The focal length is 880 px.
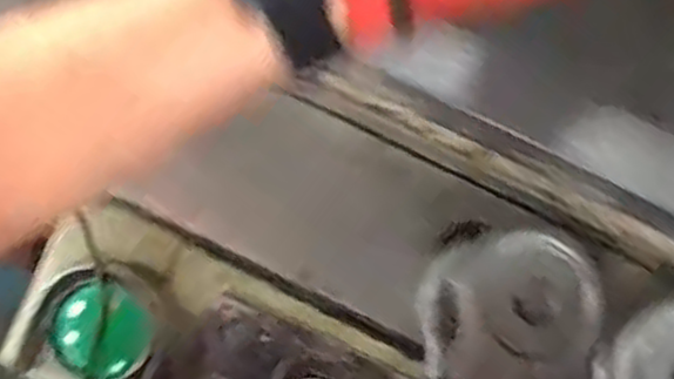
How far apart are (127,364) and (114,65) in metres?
0.326

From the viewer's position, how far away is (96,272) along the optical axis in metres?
0.567

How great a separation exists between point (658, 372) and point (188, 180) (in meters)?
0.332

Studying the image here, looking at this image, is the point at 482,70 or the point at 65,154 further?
the point at 482,70

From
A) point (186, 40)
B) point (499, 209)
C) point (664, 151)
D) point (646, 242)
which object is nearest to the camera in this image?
point (186, 40)

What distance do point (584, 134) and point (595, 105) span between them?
0.017 m

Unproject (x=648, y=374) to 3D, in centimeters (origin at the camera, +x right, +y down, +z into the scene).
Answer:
(18.4, 11.0, 51.4)

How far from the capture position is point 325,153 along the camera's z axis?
2.072 feet

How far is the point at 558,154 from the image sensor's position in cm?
49.6

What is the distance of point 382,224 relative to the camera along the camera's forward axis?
2.065 feet

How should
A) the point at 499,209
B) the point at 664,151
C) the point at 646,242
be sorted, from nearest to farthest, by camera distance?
the point at 664,151 → the point at 646,242 → the point at 499,209

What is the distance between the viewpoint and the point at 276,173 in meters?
0.630

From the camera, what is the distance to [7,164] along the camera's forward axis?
0.308 metres

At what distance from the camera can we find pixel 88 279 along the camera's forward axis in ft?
1.866

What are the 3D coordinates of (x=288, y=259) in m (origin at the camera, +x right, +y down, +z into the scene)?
(-0.035, 0.051, 0.631)

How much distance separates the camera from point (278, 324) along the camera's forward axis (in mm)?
590

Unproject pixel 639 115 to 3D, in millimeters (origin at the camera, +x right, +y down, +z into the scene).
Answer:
(165, -40, 479)

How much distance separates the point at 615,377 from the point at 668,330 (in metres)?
0.042

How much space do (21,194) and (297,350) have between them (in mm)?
301

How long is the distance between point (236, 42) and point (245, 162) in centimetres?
33.2

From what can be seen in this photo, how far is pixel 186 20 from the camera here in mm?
291

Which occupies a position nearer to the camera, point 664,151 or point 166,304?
point 664,151

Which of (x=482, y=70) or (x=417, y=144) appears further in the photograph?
(x=417, y=144)
